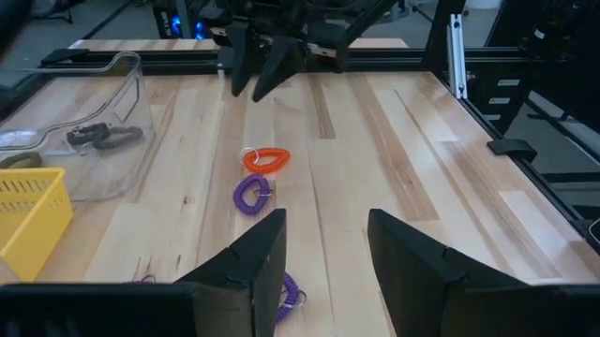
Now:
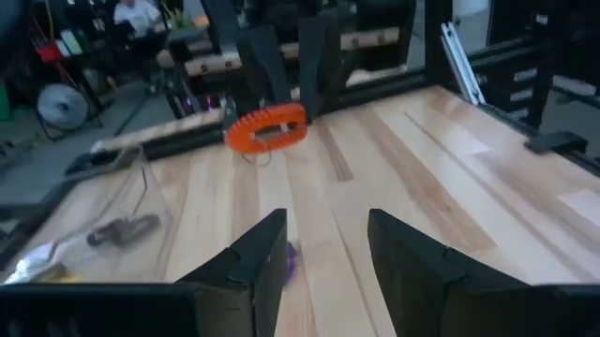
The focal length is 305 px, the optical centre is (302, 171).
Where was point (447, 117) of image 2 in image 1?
[431, 103]
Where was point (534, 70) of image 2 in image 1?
[517, 81]
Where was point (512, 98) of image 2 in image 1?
[490, 101]
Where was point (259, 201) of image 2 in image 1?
[243, 139]
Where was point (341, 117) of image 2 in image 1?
[335, 78]
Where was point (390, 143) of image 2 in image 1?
[374, 114]
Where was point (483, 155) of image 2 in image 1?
[451, 144]
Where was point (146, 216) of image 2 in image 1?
[132, 127]
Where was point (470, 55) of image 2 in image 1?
[467, 51]
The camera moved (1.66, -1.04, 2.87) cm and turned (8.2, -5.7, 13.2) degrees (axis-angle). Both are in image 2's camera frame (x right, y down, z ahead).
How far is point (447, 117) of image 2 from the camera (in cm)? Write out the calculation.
In image 1: (431, 103)
Lens distortion: small
Without the rotation = (431, 103) rotated by (-8.2, 5.7, -13.2) degrees = (449, 114)
Parallax in y = 114 - 117 = -3 px, too small to triangulate
Estimated depth: about 48.4 cm
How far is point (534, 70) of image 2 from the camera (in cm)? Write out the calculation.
In image 1: (517, 81)
Lens distortion: small
Without the rotation = (517, 81) rotated by (-8.2, 5.7, -13.2) degrees = (532, 71)
Parallax in x = 532 - 534 = -2 px, too small to triangulate
Estimated depth: about 58.6 cm
